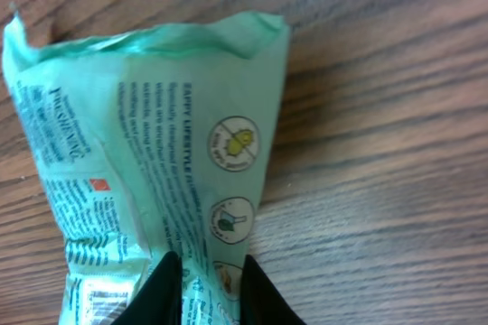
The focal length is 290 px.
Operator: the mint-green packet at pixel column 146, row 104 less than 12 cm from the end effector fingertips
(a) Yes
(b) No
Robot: a
